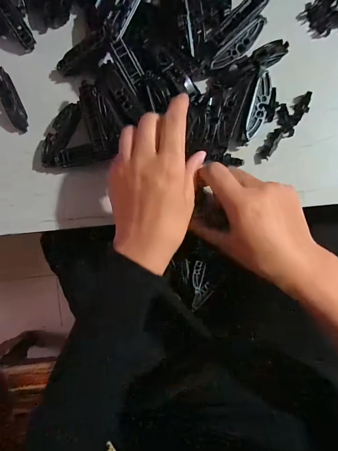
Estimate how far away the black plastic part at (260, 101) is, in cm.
30.6
